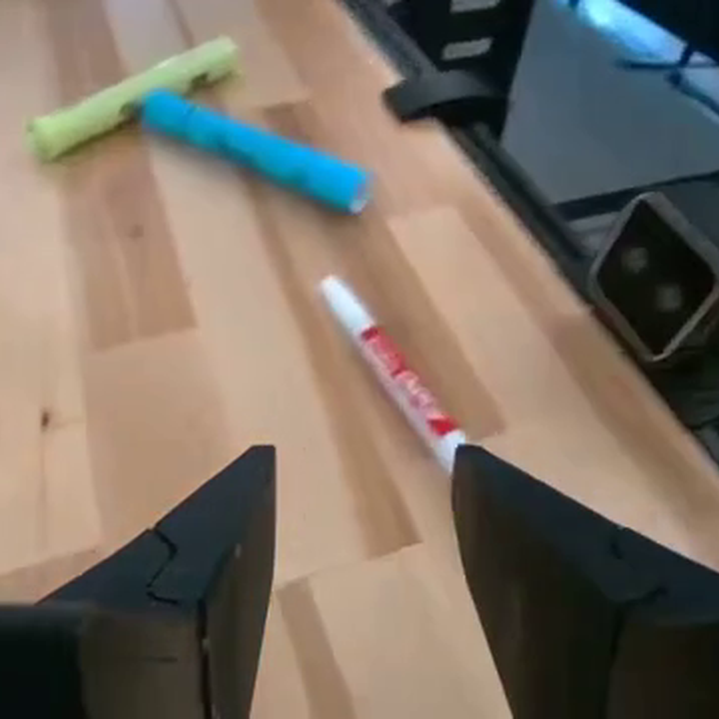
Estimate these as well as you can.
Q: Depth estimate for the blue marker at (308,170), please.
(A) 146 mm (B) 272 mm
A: (B)
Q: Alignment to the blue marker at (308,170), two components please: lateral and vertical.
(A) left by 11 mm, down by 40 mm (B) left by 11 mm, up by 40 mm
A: (B)
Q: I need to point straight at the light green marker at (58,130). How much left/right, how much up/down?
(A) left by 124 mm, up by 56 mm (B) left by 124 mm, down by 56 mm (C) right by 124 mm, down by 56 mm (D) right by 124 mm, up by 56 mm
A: (A)
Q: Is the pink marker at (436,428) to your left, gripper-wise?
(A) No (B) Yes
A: (A)
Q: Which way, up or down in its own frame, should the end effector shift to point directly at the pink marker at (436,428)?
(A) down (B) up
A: (A)
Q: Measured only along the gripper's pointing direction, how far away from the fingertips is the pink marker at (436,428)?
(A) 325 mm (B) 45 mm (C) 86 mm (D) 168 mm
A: (C)
